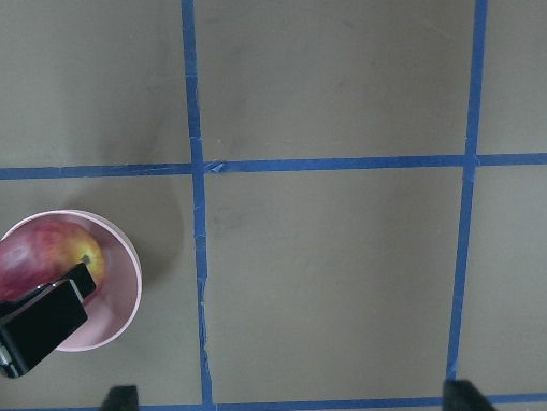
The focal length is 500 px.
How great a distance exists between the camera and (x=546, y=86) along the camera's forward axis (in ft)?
1.401

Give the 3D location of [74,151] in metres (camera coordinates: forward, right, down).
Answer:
(0.417, -0.169, -0.046)

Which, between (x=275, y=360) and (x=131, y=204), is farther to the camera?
(x=275, y=360)

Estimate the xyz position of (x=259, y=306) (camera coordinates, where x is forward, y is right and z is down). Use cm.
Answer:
(45.8, -1.3, 9.3)

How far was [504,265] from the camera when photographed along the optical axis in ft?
1.515

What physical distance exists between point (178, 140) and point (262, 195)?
86 mm

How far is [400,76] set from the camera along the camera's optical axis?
41.9 centimetres

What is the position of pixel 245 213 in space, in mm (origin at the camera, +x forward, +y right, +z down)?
(437, -25, 7)

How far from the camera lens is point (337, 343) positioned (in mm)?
471

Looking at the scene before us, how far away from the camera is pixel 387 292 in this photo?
46.1 centimetres

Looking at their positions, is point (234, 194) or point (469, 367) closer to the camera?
point (234, 194)

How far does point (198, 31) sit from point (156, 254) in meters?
0.193

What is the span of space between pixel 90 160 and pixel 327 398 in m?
0.313

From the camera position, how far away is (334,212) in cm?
44.1

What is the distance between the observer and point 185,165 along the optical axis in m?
0.425

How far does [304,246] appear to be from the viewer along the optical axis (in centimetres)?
44.7

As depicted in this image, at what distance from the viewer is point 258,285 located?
17.86 inches

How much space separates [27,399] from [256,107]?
0.354 meters

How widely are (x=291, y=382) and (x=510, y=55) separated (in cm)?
34.7

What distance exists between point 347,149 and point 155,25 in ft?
0.615

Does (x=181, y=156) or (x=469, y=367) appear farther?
(x=469, y=367)
